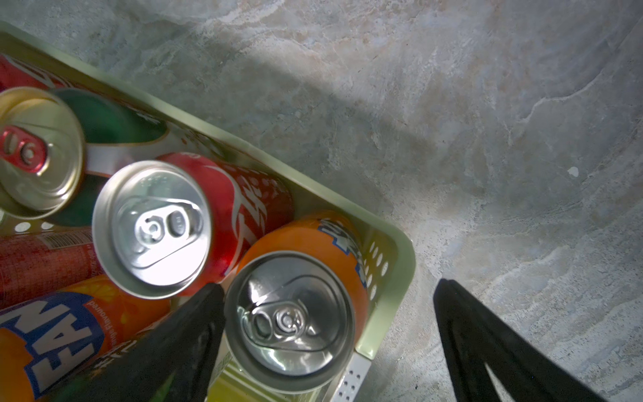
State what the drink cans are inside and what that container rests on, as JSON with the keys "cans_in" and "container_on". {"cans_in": "light green plastic basket", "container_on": "grey marbled surface"}
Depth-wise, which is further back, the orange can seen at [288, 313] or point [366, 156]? point [366, 156]
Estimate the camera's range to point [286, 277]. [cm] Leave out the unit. 8.7
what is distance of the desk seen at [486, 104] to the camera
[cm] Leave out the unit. 19.8
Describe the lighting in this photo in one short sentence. The lighting is fairly dim, with soft shadows on the grey surface and darker edges.
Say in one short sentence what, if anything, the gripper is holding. The gripper's fingers are apart and it doesn't appear to be holding anything.
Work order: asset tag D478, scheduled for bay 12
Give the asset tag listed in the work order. D478
